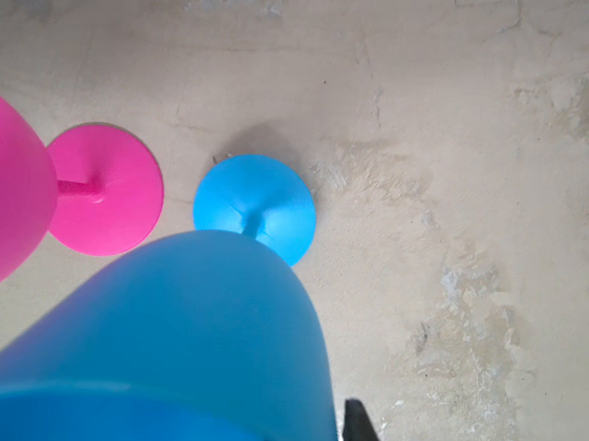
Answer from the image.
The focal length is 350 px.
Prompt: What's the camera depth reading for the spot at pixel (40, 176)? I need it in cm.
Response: 12.1

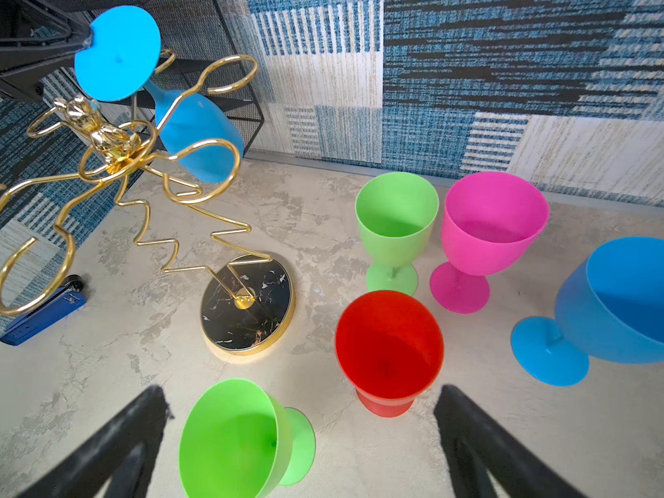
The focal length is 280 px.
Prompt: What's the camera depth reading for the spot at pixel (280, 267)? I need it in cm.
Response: 45.3

